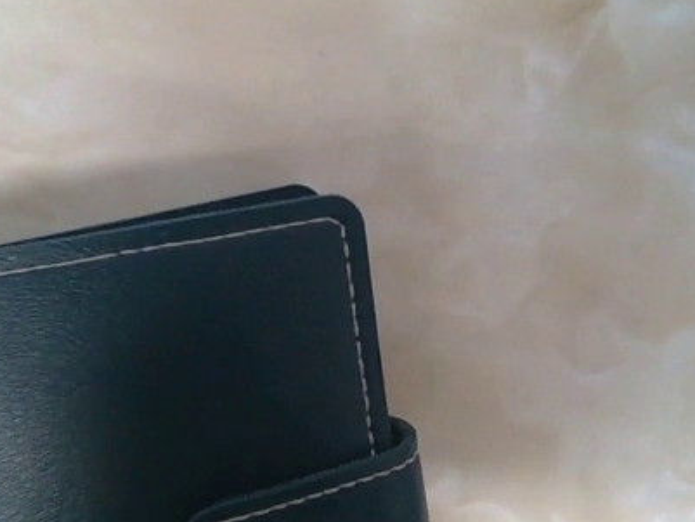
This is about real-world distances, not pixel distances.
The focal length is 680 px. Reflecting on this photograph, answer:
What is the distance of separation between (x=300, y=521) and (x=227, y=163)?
2.32 inches

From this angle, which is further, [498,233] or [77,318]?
[498,233]

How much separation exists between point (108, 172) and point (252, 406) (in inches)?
1.87

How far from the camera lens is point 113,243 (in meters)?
0.091

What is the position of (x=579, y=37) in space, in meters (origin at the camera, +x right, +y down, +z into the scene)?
(0.040, -0.038, 0.125)

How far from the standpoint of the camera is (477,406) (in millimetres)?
126

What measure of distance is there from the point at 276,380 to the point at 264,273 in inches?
0.60

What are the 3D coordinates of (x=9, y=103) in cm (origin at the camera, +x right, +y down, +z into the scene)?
(-5.5, -2.6, 10.9)

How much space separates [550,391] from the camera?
12.8 centimetres

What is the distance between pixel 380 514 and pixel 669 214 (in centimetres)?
7.7

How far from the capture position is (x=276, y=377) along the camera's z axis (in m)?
0.096

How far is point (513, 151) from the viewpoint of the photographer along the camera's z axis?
0.408 feet

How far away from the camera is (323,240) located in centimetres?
9.7

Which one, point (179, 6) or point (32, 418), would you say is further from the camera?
point (179, 6)

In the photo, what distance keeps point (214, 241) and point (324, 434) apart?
32 millimetres

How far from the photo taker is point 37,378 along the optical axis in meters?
0.089

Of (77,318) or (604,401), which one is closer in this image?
(77,318)

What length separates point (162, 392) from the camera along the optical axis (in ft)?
0.301

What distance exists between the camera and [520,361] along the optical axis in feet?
0.416

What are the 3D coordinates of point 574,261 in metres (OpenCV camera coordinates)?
(0.041, 0.000, 0.127)
